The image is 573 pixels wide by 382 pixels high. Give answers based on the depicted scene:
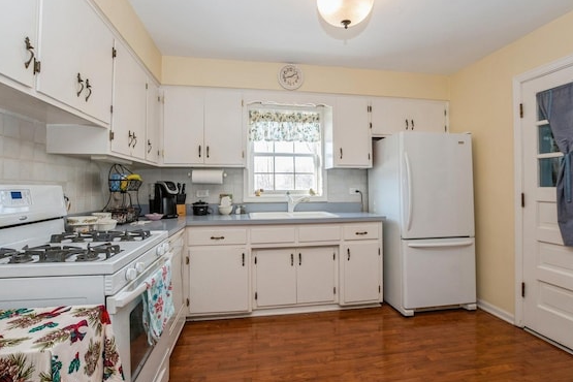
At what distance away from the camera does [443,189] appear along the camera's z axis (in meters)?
2.67

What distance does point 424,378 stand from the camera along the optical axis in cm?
175

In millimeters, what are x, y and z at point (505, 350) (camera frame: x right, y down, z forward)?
(1559, 1136, 2038)

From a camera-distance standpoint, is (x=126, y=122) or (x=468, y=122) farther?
(x=468, y=122)

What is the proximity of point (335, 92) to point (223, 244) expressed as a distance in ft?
6.23

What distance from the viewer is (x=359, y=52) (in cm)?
273

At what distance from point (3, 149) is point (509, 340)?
11.2 ft

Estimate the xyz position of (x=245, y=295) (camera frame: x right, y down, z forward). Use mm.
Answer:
(-359, 915, 2558)

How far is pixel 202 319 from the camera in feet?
8.45

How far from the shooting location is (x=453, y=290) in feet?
8.83

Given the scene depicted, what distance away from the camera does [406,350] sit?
205 centimetres

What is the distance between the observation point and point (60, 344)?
29.0 inches

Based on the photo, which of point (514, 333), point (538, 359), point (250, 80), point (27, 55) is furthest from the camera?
point (250, 80)

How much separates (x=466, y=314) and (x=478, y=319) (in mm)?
121

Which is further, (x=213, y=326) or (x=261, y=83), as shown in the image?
(x=261, y=83)

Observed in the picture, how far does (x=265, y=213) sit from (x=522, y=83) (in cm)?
257

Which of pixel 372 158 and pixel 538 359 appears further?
pixel 372 158

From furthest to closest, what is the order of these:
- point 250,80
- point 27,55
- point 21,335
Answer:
point 250,80, point 27,55, point 21,335

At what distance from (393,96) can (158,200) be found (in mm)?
2629

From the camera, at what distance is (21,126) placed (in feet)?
5.14

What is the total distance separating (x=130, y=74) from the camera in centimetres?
213

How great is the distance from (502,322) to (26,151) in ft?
11.9

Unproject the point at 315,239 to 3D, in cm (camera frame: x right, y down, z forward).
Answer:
(26, 44, 265)
